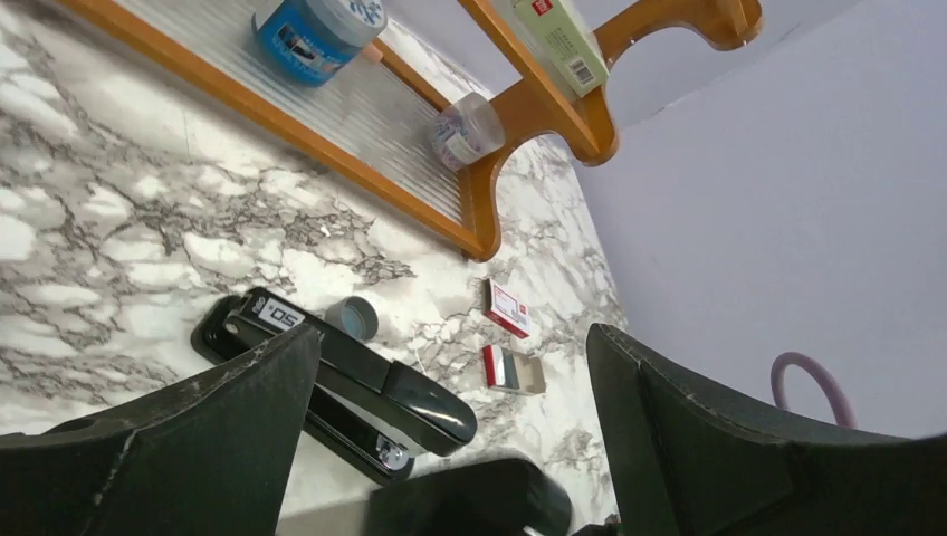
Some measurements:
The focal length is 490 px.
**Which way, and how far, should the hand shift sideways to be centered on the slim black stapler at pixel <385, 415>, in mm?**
43 mm left

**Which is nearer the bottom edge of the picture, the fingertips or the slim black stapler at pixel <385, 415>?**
the slim black stapler at pixel <385, 415>

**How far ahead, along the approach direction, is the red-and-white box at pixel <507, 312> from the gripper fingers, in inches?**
about 8.1 in

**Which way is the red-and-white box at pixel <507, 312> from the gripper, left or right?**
right

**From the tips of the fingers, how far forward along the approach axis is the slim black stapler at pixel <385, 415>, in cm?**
about 2.9 cm

